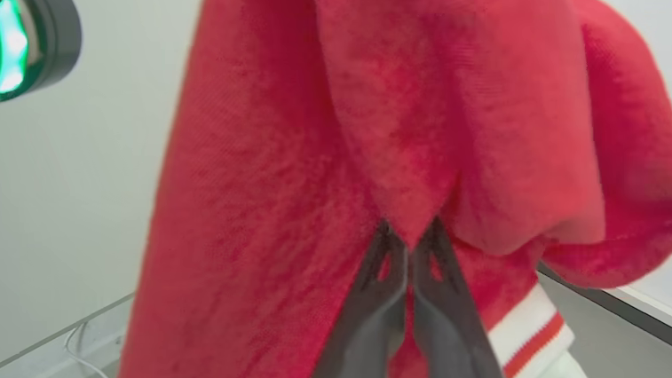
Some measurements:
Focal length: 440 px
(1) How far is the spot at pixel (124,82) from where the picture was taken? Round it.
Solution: 55cm
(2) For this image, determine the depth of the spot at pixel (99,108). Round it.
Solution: 55cm
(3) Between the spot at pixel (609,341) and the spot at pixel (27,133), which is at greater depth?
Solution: the spot at pixel (609,341)
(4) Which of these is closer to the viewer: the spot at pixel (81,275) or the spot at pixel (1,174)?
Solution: the spot at pixel (1,174)
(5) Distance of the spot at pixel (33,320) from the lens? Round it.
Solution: 58cm
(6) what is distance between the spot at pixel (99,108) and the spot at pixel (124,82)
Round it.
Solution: 4cm
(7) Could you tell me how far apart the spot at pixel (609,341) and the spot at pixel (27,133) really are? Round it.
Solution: 82cm
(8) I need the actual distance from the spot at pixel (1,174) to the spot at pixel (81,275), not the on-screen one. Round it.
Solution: 15cm
